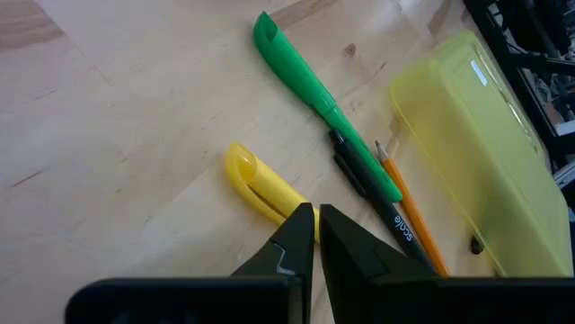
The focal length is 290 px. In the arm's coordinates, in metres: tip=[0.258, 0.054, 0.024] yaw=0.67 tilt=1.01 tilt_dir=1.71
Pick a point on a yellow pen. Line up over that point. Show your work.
Yellow pen: pixel (261, 184)
Spot straight below the gripper: (274, 230)
Error right in the picture: about -0.014 m
Error up in the picture: about 0.016 m
Picture right, in the arm's axes = (cos(yaw), sin(yaw)) = (cos(0.67), sin(0.67)) = (0.784, 0.621)
Picture up, in the arm's axes = (-sin(yaw), cos(yaw)) = (-0.621, 0.784)
Move = error right * picture right + error up * picture up = -0.014 * (0.784, 0.621) + 0.016 * (-0.621, 0.784) = (-0.021, 0.004) m
Target = tip + move = (0.258, 0.054) + (-0.021, 0.004) = (0.237, 0.058) m
Distance to move = sqrt((-0.021)^2 + 0.004^2) = 0.021 m
Already lined up (within 0.02 m)? 0.021 >= 0.02, so no
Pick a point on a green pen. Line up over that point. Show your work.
Green pen: pixel (314, 94)
Spot straight below the gripper: (274, 230)
Error right in the picture: about 0.015 m
Error up in the picture: about 0.076 m
Picture right, in the arm's axes = (cos(yaw), sin(yaw)) = (cos(0.67), sin(0.67)) = (0.784, 0.621)
Picture up, in the arm's axes = (-sin(yaw), cos(yaw)) = (-0.621, 0.784)
Move = error right * picture right + error up * picture up = 0.015 * (0.784, 0.621) + 0.076 * (-0.621, 0.784) = (-0.035, 0.069) m
Target = tip + move = (0.258, 0.054) + (-0.035, 0.069) = (0.223, 0.123) m
Distance to move = sqrt((-0.035)^2 + 0.069^2) = 0.077 m
Already lined up (within 0.02 m)? 0.077 >= 0.02, so no
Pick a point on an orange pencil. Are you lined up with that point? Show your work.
Orange pencil: pixel (413, 216)
Spot straight below the gripper: (274, 230)
Error right in the picture: about 0.110 m
Error up in the picture: about 0.026 m
Picture right, in the arm's axes = (cos(yaw), sin(yaw)) = (cos(0.67), sin(0.67)) = (0.784, 0.621)
Picture up, in the arm's axes = (-sin(yaw), cos(yaw)) = (-0.621, 0.784)
Move = error right * picture right + error up * picture up = 0.110 * (0.784, 0.621) + 0.026 * (-0.621, 0.784) = (0.070, 0.089) m
Target = tip + move = (0.258, 0.054) + (0.070, 0.089) = (0.328, 0.143) m
Distance to move = sqrt(0.070^2 + 0.089^2) = 0.113 m
Lined up (within 0.02 m)? 0.113 >= 0.02, so no
